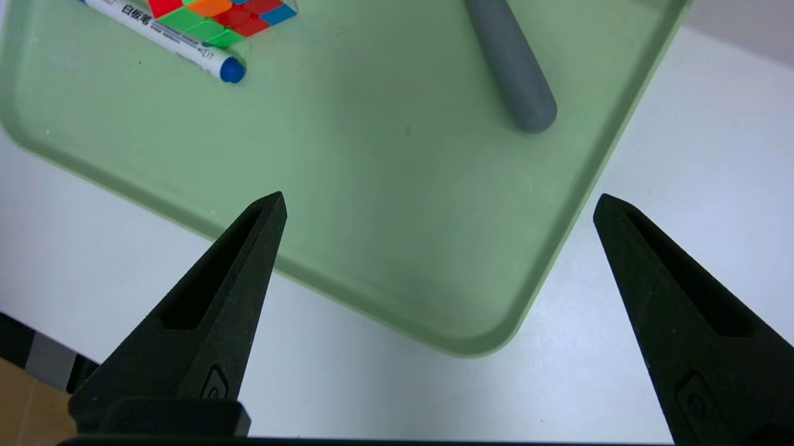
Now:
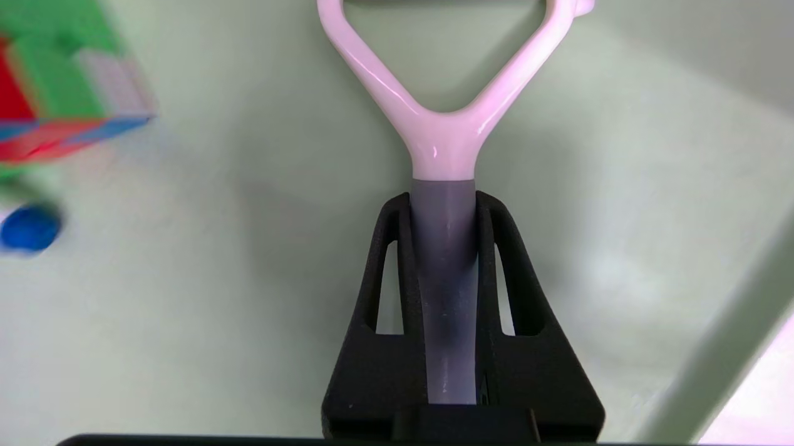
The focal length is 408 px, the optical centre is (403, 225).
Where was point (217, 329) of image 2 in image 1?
[313, 137]
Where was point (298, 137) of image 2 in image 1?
[364, 24]
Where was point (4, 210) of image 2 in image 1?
[222, 57]
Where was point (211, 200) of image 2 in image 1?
[317, 60]
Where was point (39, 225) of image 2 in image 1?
[235, 67]
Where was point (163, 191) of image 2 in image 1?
[293, 56]
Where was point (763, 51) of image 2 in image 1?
out of view
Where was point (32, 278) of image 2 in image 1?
[221, 107]
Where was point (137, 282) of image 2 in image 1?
[273, 109]
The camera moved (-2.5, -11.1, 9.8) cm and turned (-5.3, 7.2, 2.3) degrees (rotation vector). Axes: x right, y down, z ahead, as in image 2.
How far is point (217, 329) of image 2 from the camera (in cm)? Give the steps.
In image 1: (313, 137)
Lens distortion: small
Corrected for the turn = (313, 137) rotated by (5.3, -7.2, -2.3) degrees = (250, 97)
Parallax in y = 97 - 329 = -232 px
Pixels from centre = 97 - 225 = -128 px
Depth = (focal length × move down - pixels from centre × move ahead) / parallax = (408 × (-11.1) - (-128) × 9.8) / (-232) = (-4528.8 - (-1254.4)) / (-232) = -3274.4 / (-232) = 14.1 cm
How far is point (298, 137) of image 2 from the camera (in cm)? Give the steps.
In image 1: (364, 24)
Lens distortion: small
Corrected for the turn = (364, 24) rotated by (5.3, -7.2, -2.3) degrees = (298, -28)
Parallax in y = -28 - 137 = -165 px
Pixels from centre = -28 - 225 = -253 px
Depth = (focal length × move down - pixels from centre × move ahead) / parallax = (408 × (-11.1) - (-253) × 9.8) / (-165) = (-4528.8 - (-2479.4)) / (-165) = -2049.4 / (-165) = 12.4 cm
